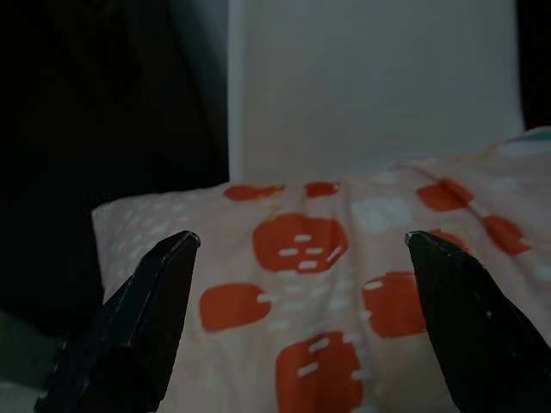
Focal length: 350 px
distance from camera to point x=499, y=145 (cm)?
42.7 cm.
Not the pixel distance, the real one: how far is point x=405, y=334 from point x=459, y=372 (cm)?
22.8 cm.
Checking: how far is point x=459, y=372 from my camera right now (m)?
0.079 m.
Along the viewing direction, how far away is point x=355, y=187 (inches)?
15.7 in.
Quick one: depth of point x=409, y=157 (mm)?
457 mm.
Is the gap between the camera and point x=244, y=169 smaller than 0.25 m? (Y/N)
N.
